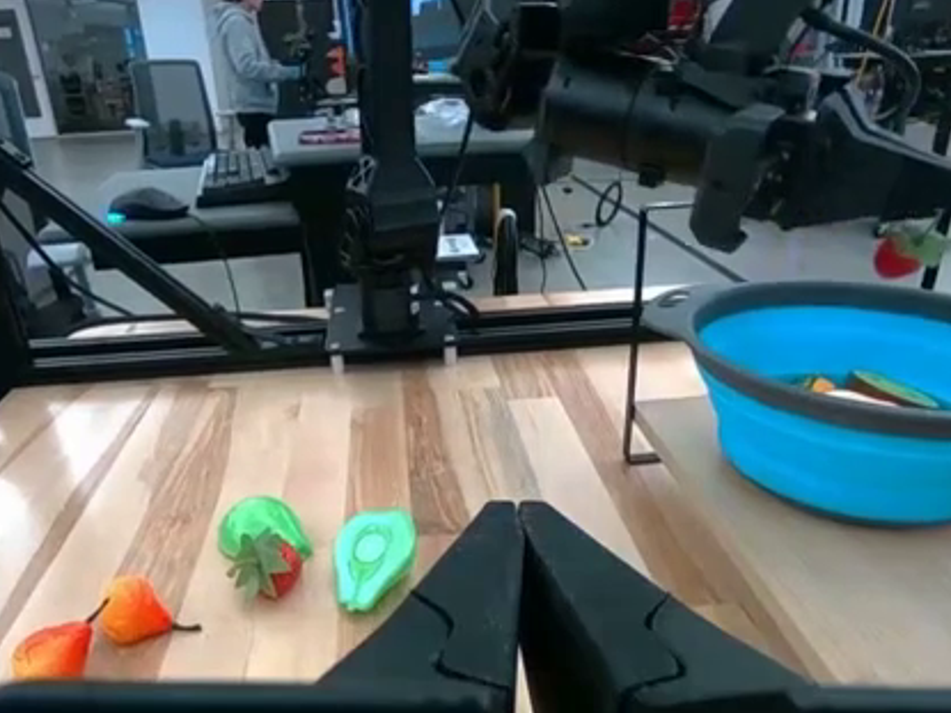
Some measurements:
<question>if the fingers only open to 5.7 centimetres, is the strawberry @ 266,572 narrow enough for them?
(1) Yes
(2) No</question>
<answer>1</answer>
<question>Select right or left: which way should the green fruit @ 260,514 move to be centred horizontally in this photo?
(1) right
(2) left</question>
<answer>1</answer>
